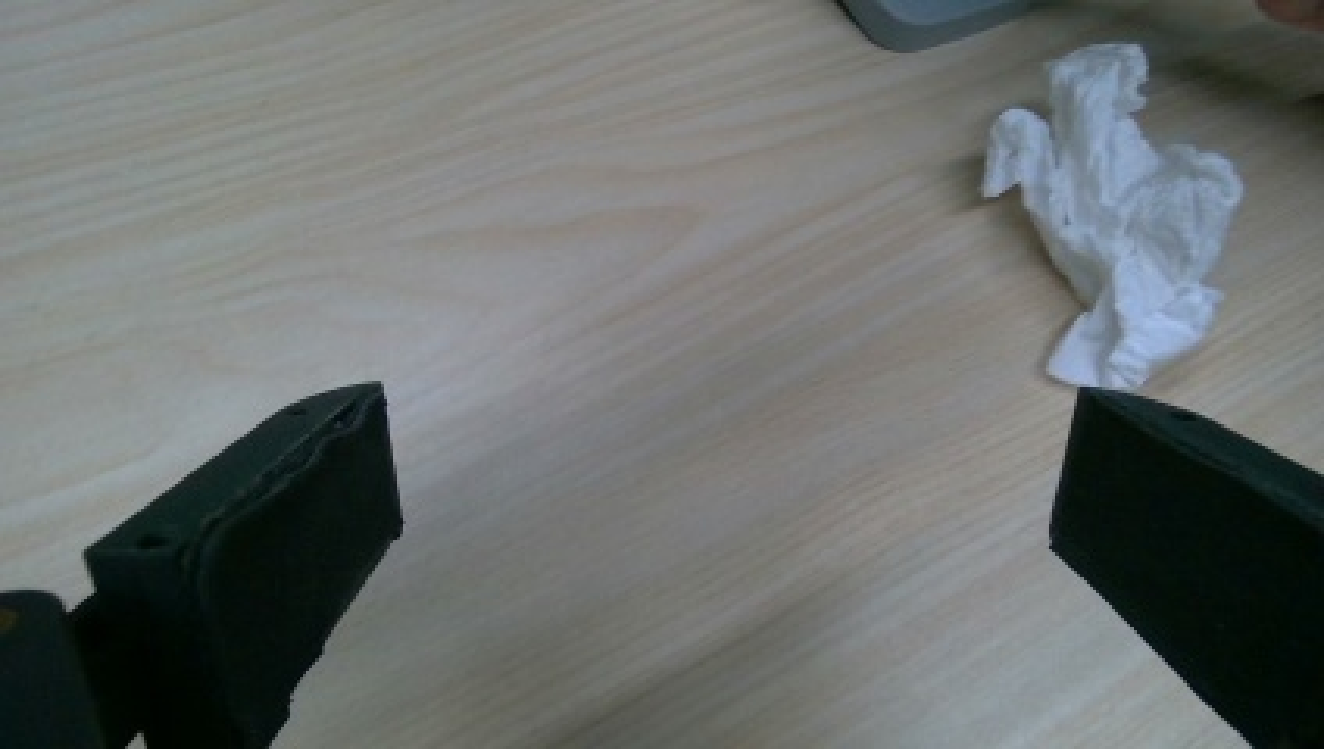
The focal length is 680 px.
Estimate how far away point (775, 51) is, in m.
0.200
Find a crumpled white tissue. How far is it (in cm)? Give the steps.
Location: (1125, 232)
Endpoints: (1065, 57), (1173, 357)
Apparent size = sqrt((1173 - 1065)^2 + (357 - 57)^2) = 319 px
Actual size: about 7.9 cm
Depth = focal length * actual size / apparent size = 680 * 7.9 / 319 = 16.8 cm
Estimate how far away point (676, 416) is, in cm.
14.7
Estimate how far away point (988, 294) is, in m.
0.168
